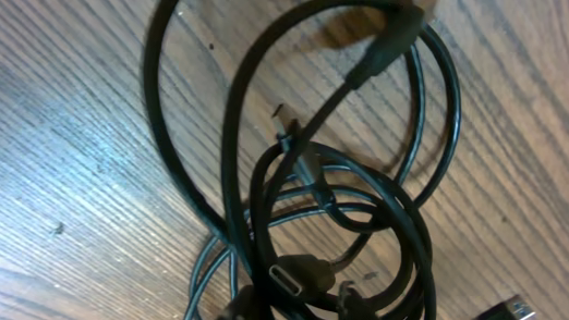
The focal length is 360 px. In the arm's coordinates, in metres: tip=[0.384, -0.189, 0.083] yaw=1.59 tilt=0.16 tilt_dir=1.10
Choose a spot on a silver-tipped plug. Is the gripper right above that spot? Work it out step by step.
Silver-tipped plug: pixel (508, 312)
Where the gripper would land: (298, 304)
Offset right in the image ≈ 0.160 m
Offset up in the image ≈ -0.129 m
Image right, in the arm's axes = (cos(yaw), sin(yaw)) = (cos(1.59), sin(1.59)) = (-0.019, 1.000)
Image up, in the arm's axes = (-sin(yaw), cos(yaw)) = (-1.000, -0.019)
Move = offset right × image right + offset up × image up = 0.160 × (-0.019, 1.000) + (-0.129) × (-1.000, -0.019) = (0.126, 0.162) m
Goal = tip + move = (0.384, -0.189) + (0.126, 0.162) = (0.510, -0.027) m
Distance to move = √(0.126² + 0.162²) = 0.205 m
Lined up (within 0.02 m)? 0.205 ≥ 0.02, so no
